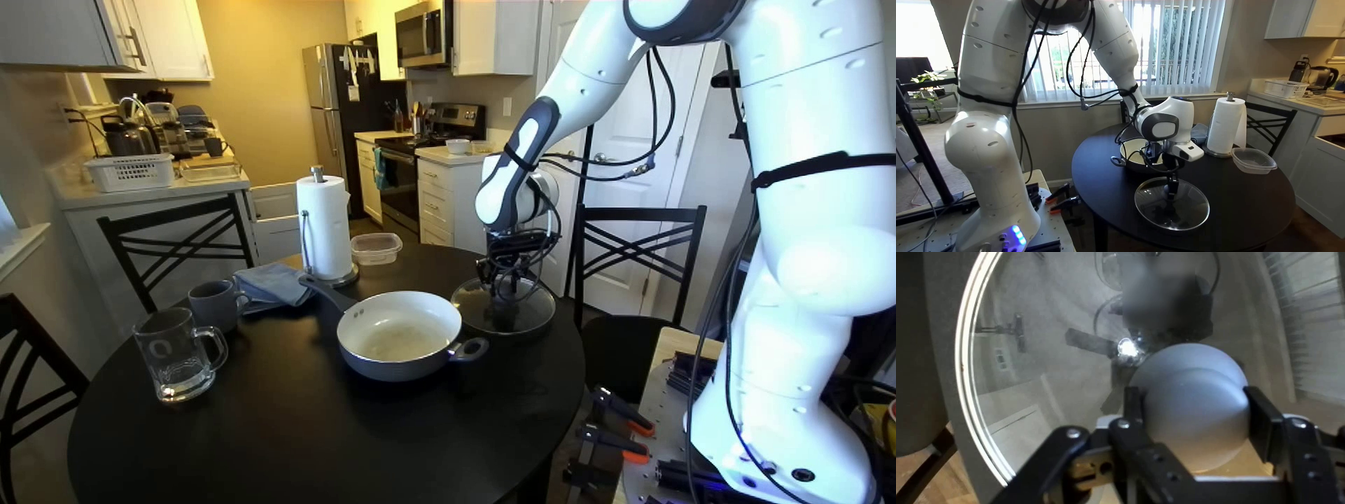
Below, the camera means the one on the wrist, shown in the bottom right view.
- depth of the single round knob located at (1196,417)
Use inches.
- 5.6in
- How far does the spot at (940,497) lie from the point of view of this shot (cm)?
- 132.1cm
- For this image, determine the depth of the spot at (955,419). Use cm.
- 24.4cm
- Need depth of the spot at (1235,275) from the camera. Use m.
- 0.186m
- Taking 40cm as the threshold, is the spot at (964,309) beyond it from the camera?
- No
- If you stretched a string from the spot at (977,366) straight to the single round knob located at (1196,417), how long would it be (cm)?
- 13.9cm
